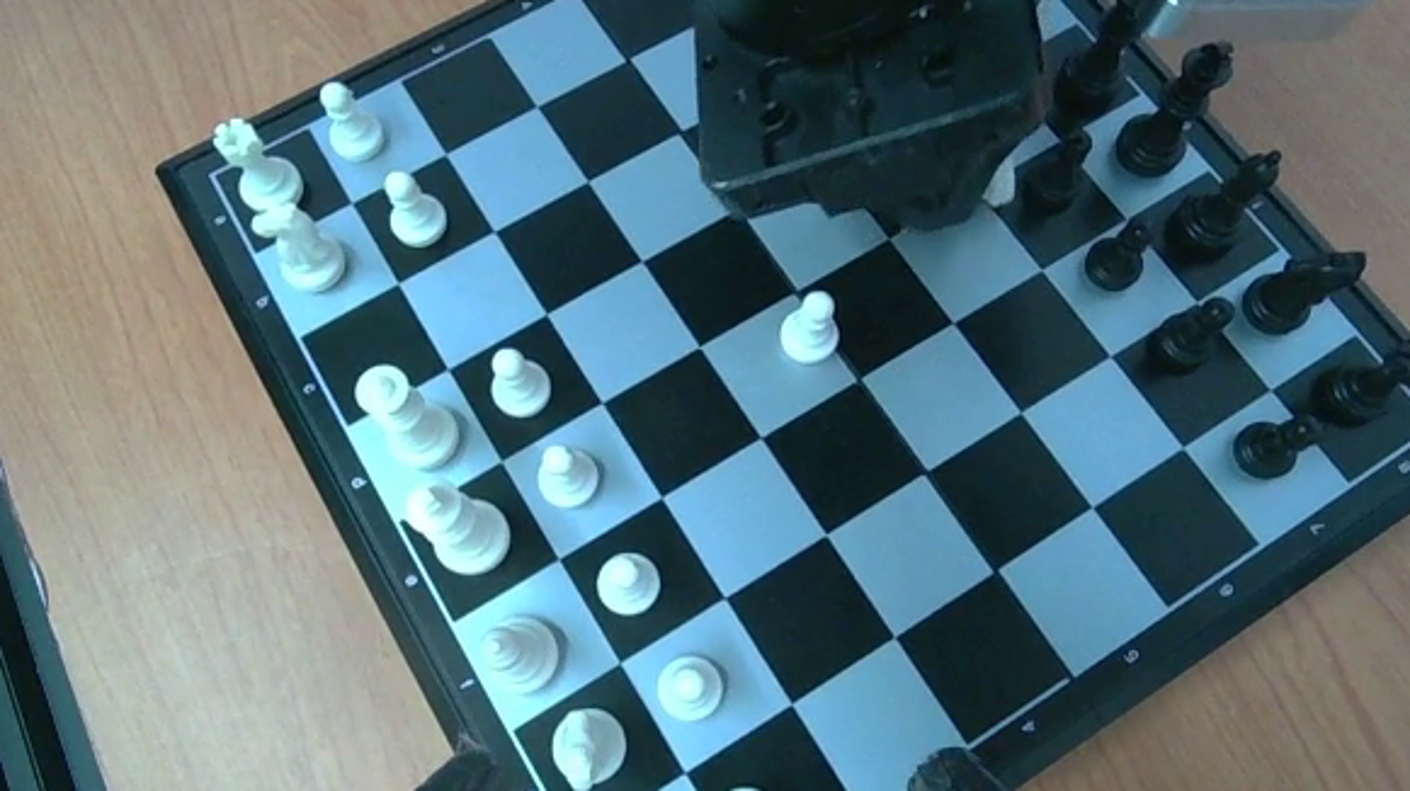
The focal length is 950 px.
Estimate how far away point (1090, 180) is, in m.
0.28
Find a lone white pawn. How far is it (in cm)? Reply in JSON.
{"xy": [811, 328], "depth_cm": 25.6}
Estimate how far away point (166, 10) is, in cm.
32.3
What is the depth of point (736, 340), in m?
0.27
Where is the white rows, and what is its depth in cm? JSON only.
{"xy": [418, 428], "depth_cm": 24.3}
